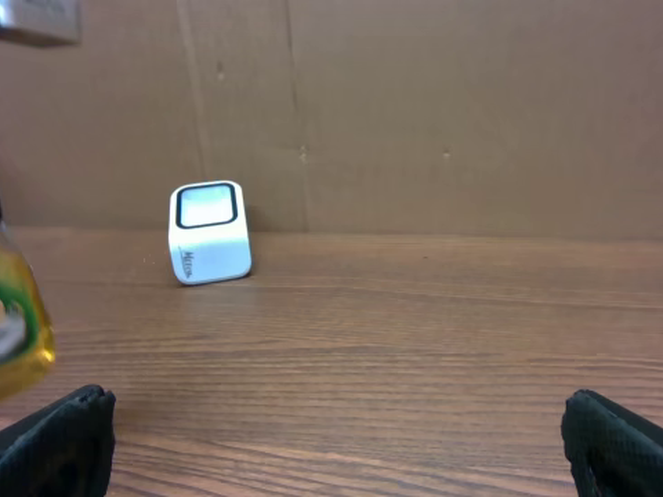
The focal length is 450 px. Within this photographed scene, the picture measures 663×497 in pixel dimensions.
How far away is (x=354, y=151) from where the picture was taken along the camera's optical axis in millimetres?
601

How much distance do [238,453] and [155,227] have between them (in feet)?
1.61

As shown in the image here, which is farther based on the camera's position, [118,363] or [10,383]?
[118,363]

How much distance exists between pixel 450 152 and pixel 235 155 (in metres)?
0.30

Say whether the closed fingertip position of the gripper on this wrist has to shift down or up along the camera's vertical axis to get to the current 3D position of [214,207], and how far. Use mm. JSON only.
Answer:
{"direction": "up", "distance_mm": 85}

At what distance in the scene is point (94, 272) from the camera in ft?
1.92

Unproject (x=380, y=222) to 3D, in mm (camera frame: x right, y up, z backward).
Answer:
(70, 36, -636)

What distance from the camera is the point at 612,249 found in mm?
552

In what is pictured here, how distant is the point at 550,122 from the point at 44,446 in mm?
587

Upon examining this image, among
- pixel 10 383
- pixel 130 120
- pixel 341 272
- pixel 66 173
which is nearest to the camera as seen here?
pixel 10 383

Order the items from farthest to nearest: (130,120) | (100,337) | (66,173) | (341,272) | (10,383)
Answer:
(66,173) → (130,120) → (341,272) → (100,337) → (10,383)

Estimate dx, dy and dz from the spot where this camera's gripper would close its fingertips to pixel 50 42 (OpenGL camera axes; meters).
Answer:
(-0.154, 0.145, -0.149)

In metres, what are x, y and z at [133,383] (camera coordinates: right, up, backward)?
(-0.168, -0.115, -0.388)

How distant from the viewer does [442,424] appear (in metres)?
0.32

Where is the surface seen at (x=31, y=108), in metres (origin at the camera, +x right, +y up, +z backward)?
(-0.448, 0.210, -0.681)

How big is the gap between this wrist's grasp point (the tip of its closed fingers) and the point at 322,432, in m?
0.25

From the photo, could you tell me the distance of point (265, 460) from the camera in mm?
306

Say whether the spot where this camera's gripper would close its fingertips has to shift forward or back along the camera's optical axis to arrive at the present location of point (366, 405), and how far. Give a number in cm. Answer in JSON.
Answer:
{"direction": "forward", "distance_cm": 24.9}

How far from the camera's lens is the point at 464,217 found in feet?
1.99

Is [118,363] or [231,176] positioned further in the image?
[231,176]

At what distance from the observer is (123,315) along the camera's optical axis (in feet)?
1.59

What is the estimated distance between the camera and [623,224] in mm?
566

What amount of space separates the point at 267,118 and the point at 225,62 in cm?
8.6

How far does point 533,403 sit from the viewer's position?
333 mm

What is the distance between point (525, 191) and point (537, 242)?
70 mm

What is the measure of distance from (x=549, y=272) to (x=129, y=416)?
0.45 meters

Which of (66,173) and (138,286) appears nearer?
(138,286)
